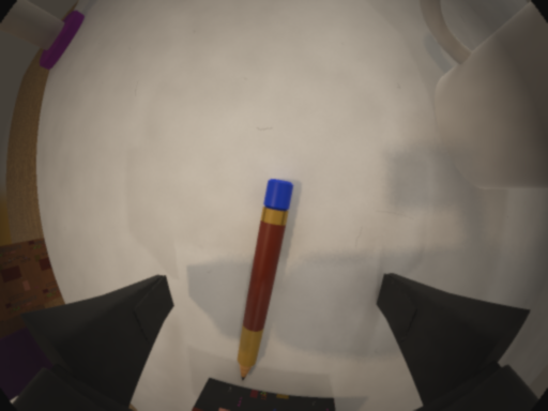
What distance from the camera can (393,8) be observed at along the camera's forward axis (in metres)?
0.07

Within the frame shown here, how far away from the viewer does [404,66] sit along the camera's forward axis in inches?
2.72

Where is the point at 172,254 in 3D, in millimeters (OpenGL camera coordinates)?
(-48, -23, -87)

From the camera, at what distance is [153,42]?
0.08 m

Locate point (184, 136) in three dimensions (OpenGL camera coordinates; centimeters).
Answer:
(-4.0, 3.1, -8.3)

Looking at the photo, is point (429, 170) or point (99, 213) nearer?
point (429, 170)

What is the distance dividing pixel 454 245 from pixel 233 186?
108 mm

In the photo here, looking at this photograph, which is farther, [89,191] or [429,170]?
[89,191]

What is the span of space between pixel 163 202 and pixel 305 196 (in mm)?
64

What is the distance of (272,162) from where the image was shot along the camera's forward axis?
0.260 ft

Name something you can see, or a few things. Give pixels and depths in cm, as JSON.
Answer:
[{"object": "pen", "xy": [263, 270], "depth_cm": 7.2}]

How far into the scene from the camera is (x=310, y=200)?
0.08m

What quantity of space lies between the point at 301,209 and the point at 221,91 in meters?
0.06

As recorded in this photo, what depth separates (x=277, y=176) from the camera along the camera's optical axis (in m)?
0.08

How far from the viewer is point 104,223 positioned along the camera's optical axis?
3.63 inches

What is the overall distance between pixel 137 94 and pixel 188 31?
0.05 meters

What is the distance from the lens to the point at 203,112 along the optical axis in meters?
0.08
